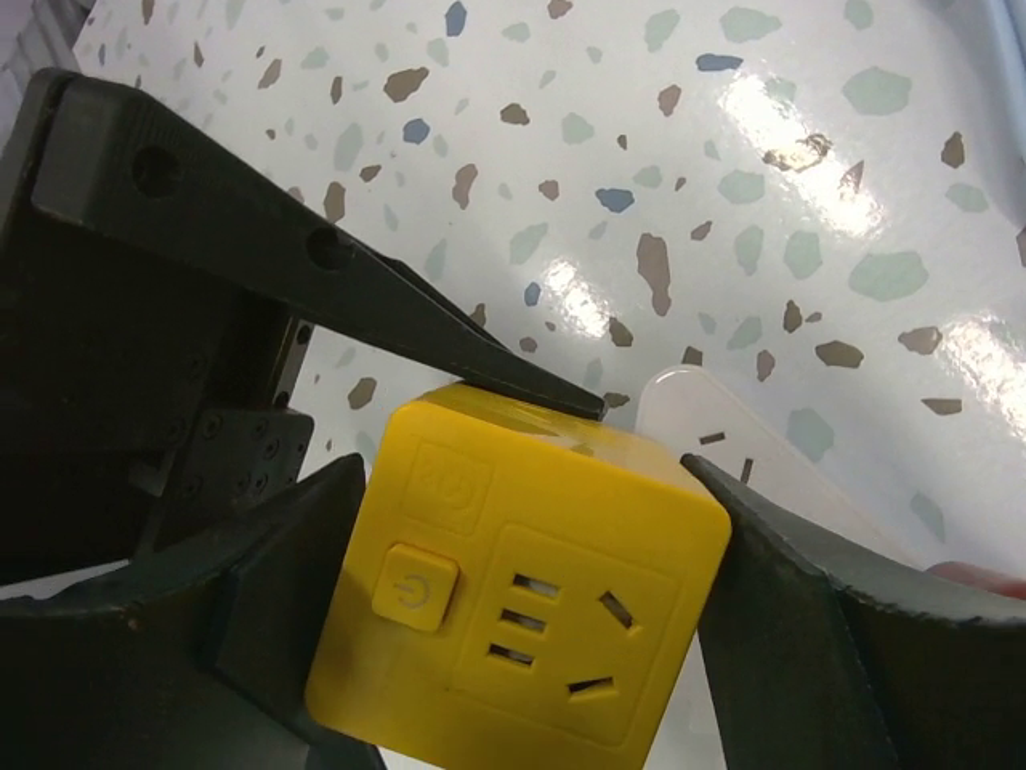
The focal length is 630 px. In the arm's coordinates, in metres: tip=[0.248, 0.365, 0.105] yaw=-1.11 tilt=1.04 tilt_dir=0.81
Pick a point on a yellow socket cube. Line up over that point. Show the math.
Yellow socket cube: at (529, 602)
Going straight down, the gripper lands at: (650, 459)
Error right in the picture ≈ 0.027 m (measured in the arm's xy plane; from this camera angle, the point appears left of the landing spot)
Error up in the picture ≈ -0.017 m
Picture right, in the arm's axes = (cos(yaw), sin(yaw)) = (cos(-1.11), sin(-1.11)) = (0.445, -0.896)
Picture up, in the arm's axes = (-sin(yaw), cos(yaw)) = (0.896, 0.445)
Move = error right * picture right + error up * picture up = 0.027 * (0.445, -0.896) + (-0.017) * (0.896, 0.445) = (-0.003, -0.032) m
Target = tip + move = (0.248, 0.365) + (-0.003, -0.032) = (0.245, 0.333) m
Distance to move = sqrt((-0.003)^2 + (-0.032)^2) = 0.032 m
Already lined up (within 0.02 m)? 0.032 >= 0.02, so no
